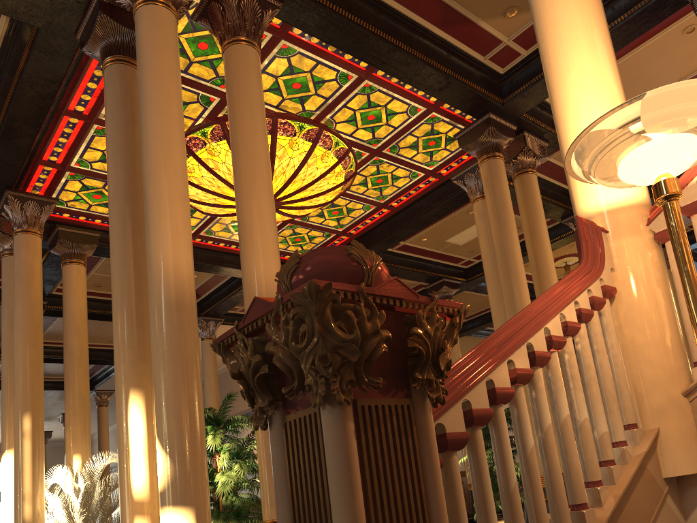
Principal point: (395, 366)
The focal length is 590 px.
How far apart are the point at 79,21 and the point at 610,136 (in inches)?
239

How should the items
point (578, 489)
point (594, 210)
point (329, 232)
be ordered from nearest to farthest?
point (578, 489) < point (594, 210) < point (329, 232)

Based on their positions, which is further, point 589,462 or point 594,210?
point 594,210

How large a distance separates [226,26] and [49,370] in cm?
1582

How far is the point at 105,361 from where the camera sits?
1752 cm

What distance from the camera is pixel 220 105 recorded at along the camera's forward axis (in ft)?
25.0

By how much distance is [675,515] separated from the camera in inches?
98.8

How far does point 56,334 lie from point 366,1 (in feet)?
41.2

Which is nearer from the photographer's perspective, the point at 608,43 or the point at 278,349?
the point at 278,349

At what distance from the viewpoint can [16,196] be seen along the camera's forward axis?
27.3ft

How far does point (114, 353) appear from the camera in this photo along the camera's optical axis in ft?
16.7

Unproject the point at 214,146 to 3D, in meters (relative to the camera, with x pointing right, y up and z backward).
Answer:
(-2.51, 3.00, -8.08)

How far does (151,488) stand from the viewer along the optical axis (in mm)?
4852

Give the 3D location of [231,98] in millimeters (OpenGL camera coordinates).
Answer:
(-1559, 2504, -5519)

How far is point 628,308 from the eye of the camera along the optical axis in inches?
104

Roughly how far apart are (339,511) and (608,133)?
4.61 feet

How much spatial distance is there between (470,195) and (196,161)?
4.22 m

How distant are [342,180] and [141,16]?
15.0 feet

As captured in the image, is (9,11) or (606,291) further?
(9,11)

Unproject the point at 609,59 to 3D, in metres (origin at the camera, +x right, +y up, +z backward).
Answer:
(1.03, 1.50, -2.90)

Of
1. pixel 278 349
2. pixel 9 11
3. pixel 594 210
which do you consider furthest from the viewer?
pixel 9 11

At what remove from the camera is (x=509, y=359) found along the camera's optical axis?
1964 millimetres

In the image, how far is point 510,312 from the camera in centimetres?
792
